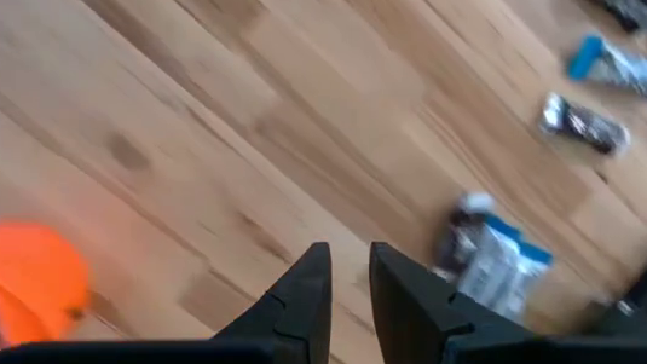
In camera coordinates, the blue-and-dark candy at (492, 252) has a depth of 0.318 metres.
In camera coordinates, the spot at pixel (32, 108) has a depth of 0.282 metres.
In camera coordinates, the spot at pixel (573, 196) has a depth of 0.345 metres.
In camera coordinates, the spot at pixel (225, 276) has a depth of 0.308 metres.
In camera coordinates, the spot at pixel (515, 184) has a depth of 0.337 metres.
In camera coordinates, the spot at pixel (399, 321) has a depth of 0.079 metres.
